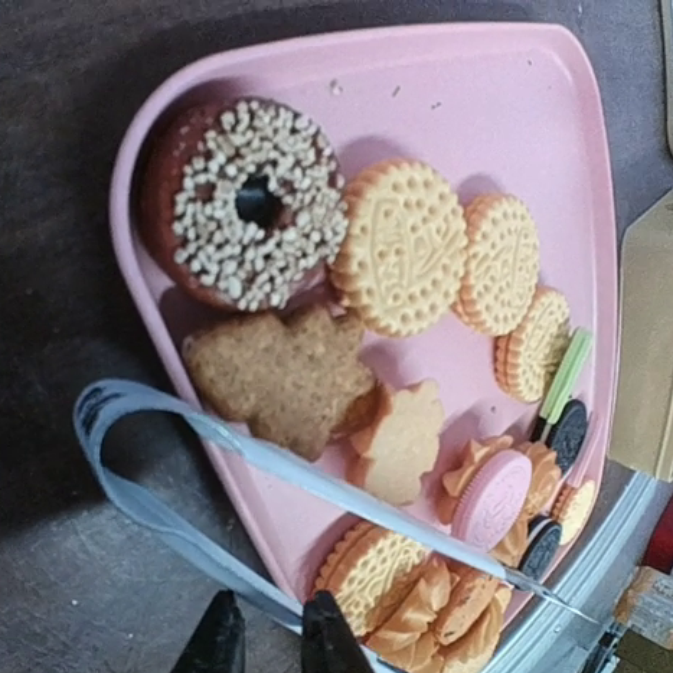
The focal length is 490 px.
**Question:** Tapping the pink tray seen at (487, 101) on its left edge sends it which way, away from the centre or toward the centre of the image?
**Answer:** away from the centre

**Question:** Tapping the black cookie seen at (567, 435) on its right side as the camera sees it: will that move the black cookie seen at (567, 435) away from the tan ridged cookie seen at (397, 267)?
**Answer:** no

**Question:** If I push the pink tray seen at (487, 101) from its left side, will it move away from the centre or toward the centre of the photo?
**Answer:** away from the centre

**Question:** If an ultrasonic sensor beside the lens pinged both, which echo would return last: the tan ridged cookie seen at (397, 267) or the black cookie seen at (567, 435)?
**Answer:** the black cookie

**Question:** Which direction, right or left, in the image should the black cookie seen at (567, 435) be carried to place it onto the tan ridged cookie seen at (397, 267)?
**Answer:** left

